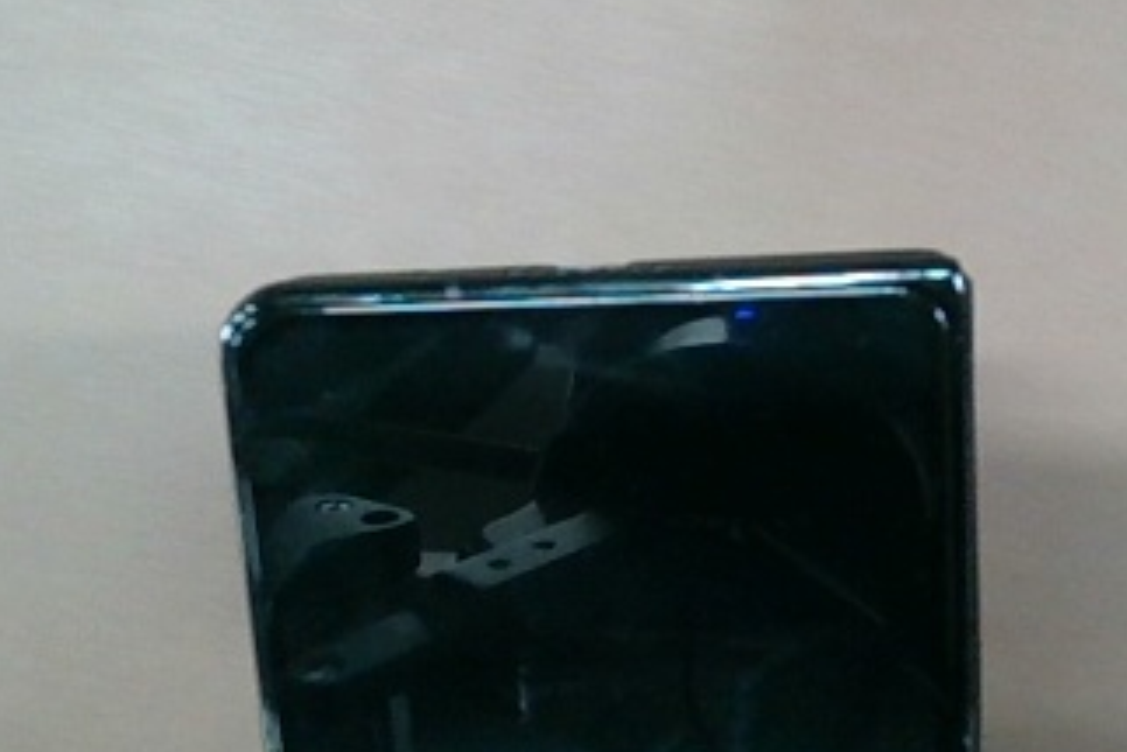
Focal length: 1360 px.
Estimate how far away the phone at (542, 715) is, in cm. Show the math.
True size ≈ 6.8 cm
Endpoints: (266, 722), (979, 704)
Size in the image = √((979 − 266)² + (722 − 704)²) = 713 px
Depth = focal length × true size / size in the image = 1360 × 6.8 / 713 = 13.0 cm
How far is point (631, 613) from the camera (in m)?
0.126
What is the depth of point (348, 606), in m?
0.128
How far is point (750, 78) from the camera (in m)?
0.208
